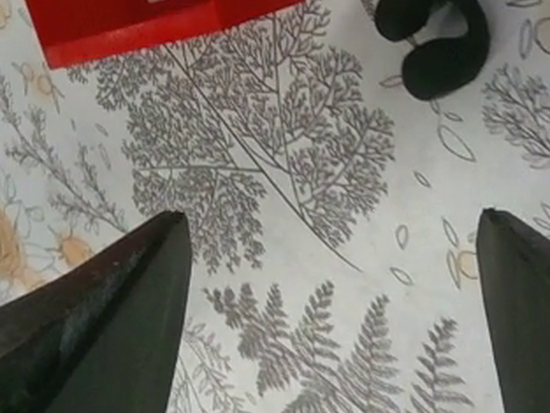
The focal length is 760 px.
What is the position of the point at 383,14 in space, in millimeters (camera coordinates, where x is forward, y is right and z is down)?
(163, 24, -42)

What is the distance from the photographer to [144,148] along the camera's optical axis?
9.65 inches

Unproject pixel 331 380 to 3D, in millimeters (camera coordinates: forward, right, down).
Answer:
(238, 18, 53)

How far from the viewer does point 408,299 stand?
0.673ft

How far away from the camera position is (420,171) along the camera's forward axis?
0.185m

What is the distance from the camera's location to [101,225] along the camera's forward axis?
0.278 m

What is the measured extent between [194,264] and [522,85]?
5.17 inches

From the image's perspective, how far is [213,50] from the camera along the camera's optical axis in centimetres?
21.0

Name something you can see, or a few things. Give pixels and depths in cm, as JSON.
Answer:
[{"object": "black earbuds", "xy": [433, 37], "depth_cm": 16.6}]

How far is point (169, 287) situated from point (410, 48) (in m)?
0.081

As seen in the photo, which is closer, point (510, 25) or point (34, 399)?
point (34, 399)

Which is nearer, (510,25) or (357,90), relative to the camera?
(510,25)

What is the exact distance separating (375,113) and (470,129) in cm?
2.5

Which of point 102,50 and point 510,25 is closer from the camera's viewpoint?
point 510,25

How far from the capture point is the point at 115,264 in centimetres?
11.3

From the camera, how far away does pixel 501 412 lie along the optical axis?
20.2 cm

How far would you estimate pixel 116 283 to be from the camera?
0.106m

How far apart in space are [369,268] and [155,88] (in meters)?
0.084
